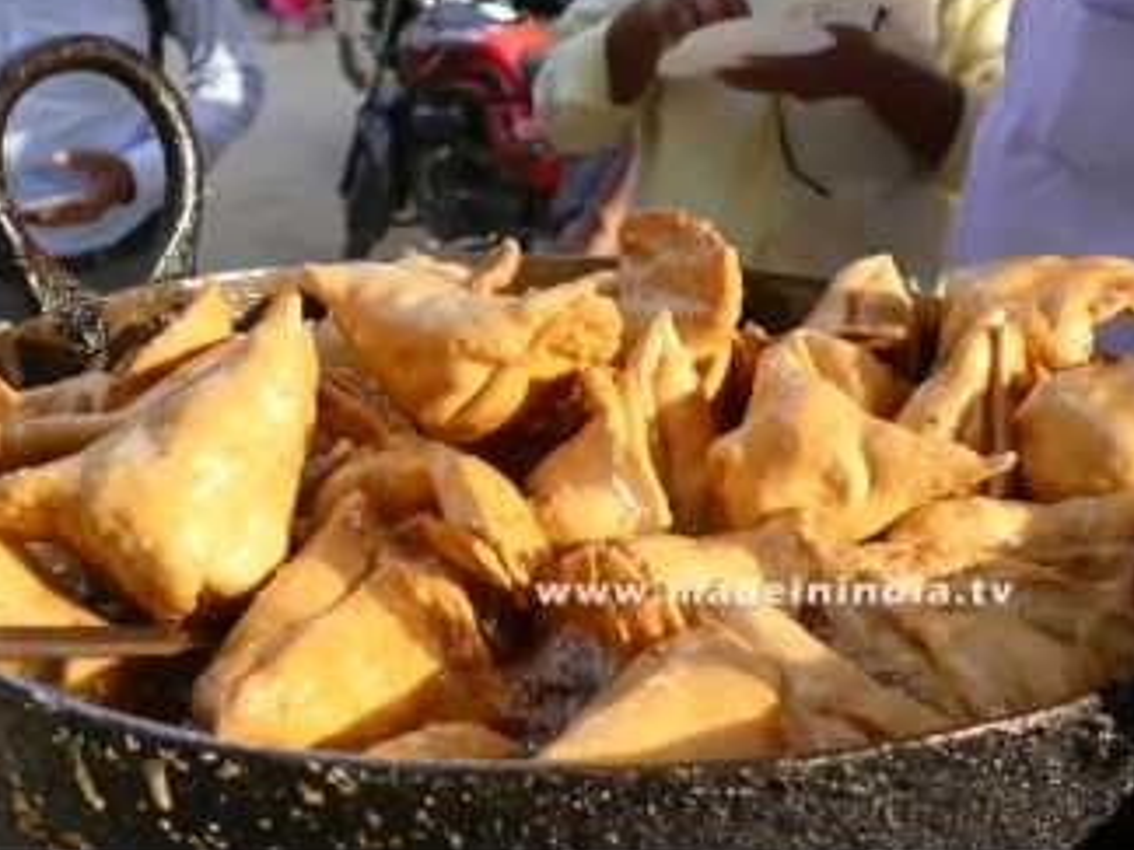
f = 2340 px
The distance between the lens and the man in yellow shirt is 2.93 m.
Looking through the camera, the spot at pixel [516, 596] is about 1.61 m away.
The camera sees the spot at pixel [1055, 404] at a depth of 1.70 m.
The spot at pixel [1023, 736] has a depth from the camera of 1.46 m.
